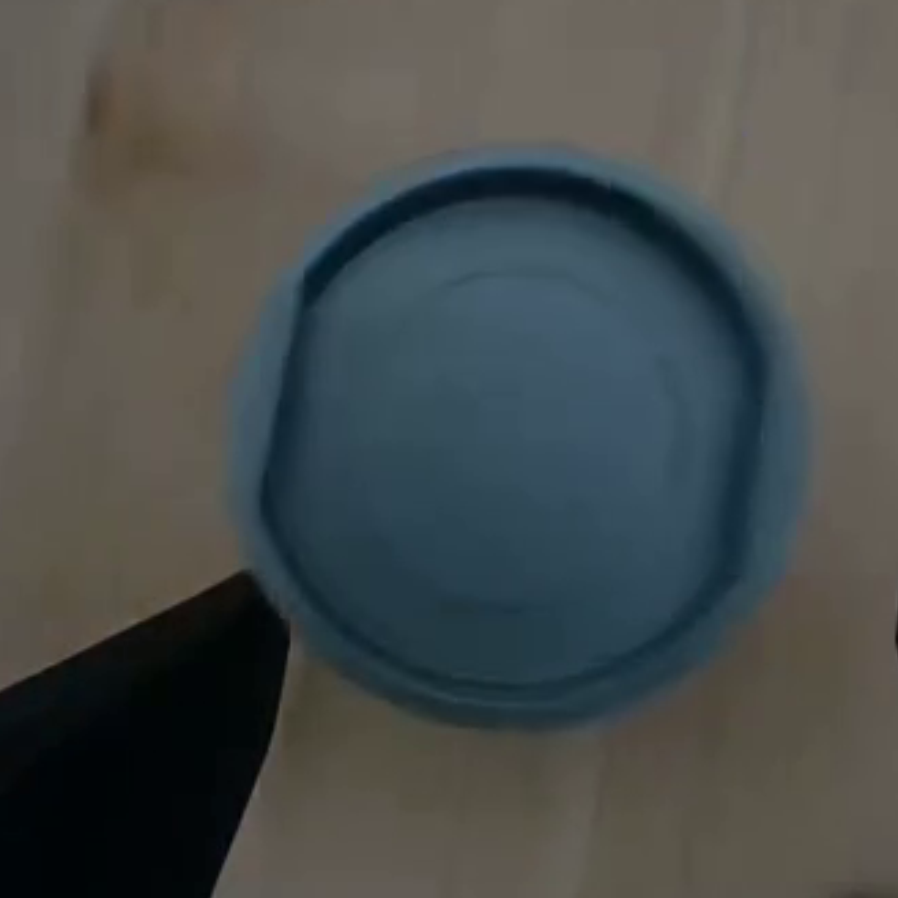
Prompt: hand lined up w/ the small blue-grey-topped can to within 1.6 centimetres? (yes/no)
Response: no

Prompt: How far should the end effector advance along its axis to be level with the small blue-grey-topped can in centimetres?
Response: 0.7

